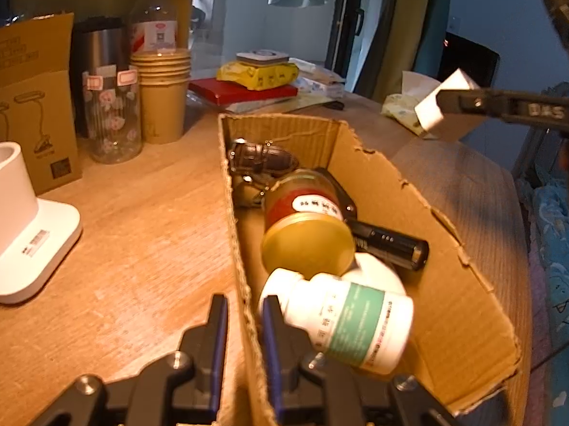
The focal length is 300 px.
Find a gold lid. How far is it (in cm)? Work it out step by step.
Position in the image: (311, 244)
Edges: (262, 241), (355, 250)
Span in the image = sqrt((355 - 262)^2 + (250 - 241)^2) = 93 px
Actual span ≈ 5.2 cm
Depth = focal length * actual span / span in the image = 300 * 5.2 / 93 = 16.8 cm
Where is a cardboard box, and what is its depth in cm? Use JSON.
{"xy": [20, 99], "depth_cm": 18.6}
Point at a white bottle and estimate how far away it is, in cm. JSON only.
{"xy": [153, 15], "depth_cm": 29.4}
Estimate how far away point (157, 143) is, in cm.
35.0
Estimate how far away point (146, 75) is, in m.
0.28
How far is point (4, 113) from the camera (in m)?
0.18
